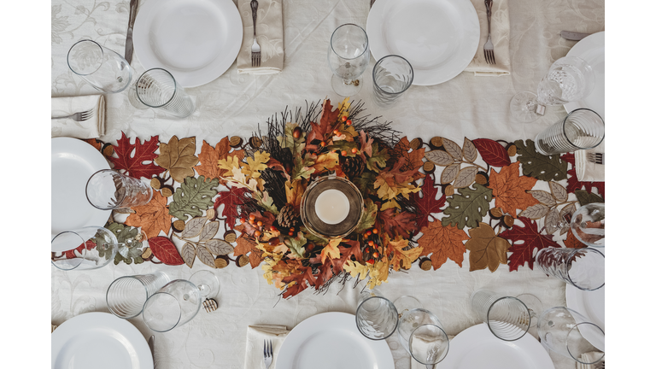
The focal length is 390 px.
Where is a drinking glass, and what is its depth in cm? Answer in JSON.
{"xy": [555, 89], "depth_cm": 81.6}
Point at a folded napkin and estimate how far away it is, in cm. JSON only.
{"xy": [75, 107], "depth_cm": 86.6}
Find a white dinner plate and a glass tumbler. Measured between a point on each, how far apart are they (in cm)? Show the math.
White dinner plate: pixel (73, 185), depth ≈ 83.9 cm
Glass tumbler: pixel (571, 133), depth ≈ 77.5 cm
Gap in the image plane ≈ 104.7 cm
Depth gap = 83.9 − 77.5 = 6.4 cm
Straight-line distance = √(gap in the image plane² + depth gap²) = √(104.7² + 6.4²) = 104.9 cm
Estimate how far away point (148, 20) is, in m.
0.854
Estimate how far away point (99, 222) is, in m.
0.830
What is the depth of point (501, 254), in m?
0.831
